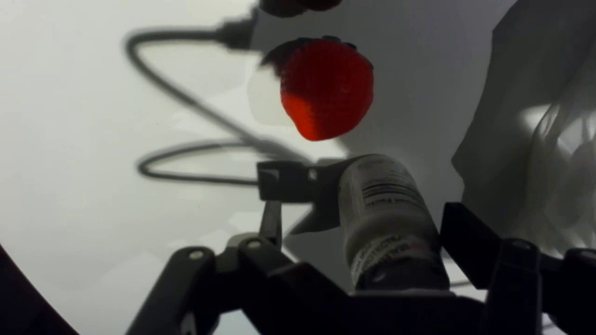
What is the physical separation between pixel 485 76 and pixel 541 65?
28mm

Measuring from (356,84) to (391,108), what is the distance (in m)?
0.06

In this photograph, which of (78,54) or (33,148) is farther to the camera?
(33,148)

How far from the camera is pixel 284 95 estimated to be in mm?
155

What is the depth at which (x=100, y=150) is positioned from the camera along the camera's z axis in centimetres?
21.8

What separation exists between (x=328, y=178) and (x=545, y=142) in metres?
0.12

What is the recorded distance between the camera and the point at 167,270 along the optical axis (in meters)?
0.10

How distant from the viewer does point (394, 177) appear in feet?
0.62

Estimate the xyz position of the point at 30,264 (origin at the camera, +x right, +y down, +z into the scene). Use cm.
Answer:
(-22.0, 7.7, 28.0)

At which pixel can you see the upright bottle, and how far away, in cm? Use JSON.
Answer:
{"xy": [387, 199], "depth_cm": 17.2}

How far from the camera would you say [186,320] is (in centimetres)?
8.5

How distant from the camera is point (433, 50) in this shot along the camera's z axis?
0.580 ft

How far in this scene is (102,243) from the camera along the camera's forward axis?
26.3 centimetres

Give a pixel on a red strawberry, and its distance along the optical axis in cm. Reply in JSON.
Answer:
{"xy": [326, 89], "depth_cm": 14.3}

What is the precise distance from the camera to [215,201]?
0.24m

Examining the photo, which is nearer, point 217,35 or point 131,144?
point 217,35

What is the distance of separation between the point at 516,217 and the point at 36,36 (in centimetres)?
30.5

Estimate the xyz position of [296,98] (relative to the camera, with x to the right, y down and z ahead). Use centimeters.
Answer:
(-0.1, -3.1, 14.9)

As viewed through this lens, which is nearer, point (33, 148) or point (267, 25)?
point (267, 25)
